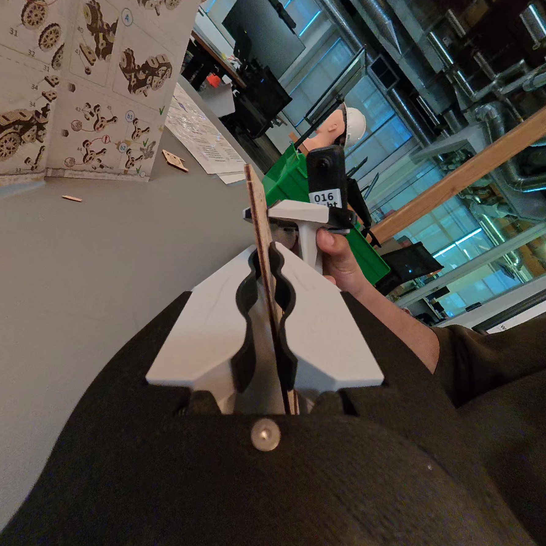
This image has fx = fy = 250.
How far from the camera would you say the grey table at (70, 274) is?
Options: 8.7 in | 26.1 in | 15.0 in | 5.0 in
5.0 in
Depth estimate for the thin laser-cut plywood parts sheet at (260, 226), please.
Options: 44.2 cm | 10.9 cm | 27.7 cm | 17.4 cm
10.9 cm
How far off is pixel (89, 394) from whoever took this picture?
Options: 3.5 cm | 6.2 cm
6.2 cm
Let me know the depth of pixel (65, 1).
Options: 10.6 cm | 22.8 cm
10.6 cm
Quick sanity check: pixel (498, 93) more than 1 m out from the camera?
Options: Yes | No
Yes
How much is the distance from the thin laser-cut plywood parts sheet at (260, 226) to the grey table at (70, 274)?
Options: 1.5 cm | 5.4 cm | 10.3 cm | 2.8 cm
10.3 cm
